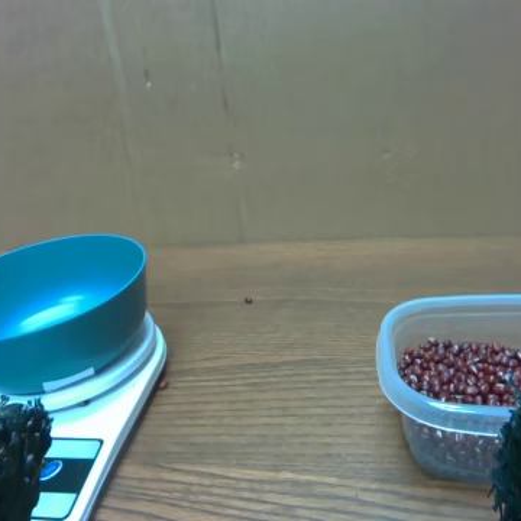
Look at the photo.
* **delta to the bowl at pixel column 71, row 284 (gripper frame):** left: 19.8 cm, down: 13.6 cm, forward: 32.1 cm
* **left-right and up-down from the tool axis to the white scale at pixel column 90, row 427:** left: 13.3 cm, down: 17.3 cm
